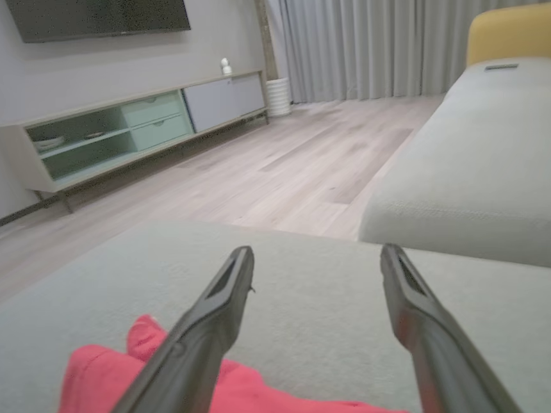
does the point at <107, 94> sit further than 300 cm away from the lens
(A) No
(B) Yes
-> (A) No
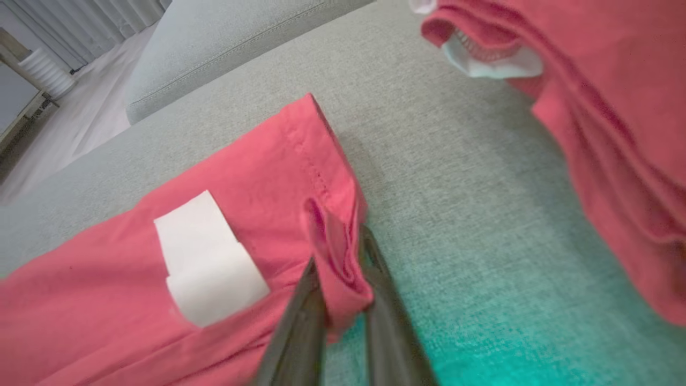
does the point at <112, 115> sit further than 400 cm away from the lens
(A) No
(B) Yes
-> (A) No
